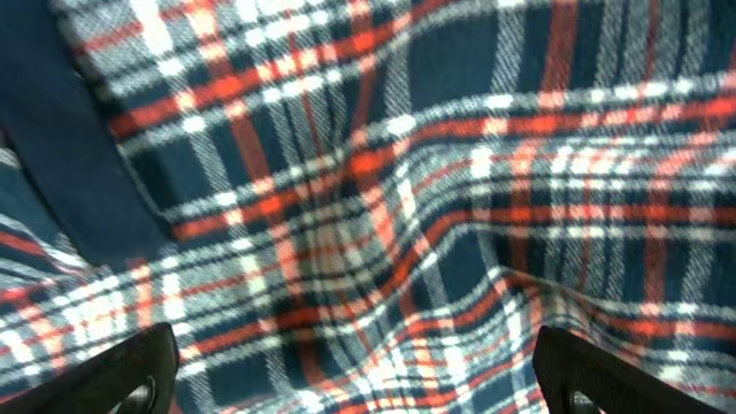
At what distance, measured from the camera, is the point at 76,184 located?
10.7 cm

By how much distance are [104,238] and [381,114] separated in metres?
0.09

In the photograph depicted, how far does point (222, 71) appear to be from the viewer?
0.10m

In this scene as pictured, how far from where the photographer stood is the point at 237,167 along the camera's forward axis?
0.11 m

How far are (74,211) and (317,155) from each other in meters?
0.07

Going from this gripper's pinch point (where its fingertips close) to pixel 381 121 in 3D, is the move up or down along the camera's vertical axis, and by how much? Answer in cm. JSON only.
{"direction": "up", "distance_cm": 5.9}

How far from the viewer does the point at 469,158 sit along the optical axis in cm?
12.0

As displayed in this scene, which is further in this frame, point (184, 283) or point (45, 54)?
point (184, 283)

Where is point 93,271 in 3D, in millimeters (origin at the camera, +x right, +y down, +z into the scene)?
(-87, 21, 119)

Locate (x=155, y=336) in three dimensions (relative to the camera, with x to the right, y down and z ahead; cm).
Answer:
(-4.7, 3.0, 8.4)

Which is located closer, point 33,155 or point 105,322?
point 33,155

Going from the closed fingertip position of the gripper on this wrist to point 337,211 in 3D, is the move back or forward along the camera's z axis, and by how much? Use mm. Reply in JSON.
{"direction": "forward", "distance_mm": 28}

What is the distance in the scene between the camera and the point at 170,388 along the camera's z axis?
9.1 centimetres

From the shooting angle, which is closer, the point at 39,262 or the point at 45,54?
the point at 45,54

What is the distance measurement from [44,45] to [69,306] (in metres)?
0.08

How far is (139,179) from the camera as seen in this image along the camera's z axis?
110 millimetres

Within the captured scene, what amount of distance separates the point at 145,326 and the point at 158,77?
8.4 centimetres

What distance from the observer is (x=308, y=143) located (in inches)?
4.46

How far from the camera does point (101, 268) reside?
11.9 cm

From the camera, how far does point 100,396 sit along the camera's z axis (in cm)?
6.6

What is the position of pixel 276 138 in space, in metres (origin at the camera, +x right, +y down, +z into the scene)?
(-0.026, -0.020, 0.111)

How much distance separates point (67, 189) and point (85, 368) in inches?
2.53

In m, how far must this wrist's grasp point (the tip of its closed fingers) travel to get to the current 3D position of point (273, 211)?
0.05

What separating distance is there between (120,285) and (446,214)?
0.366 feet

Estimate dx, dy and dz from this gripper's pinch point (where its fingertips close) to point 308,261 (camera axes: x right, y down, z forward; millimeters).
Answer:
(-19, -16, 34)
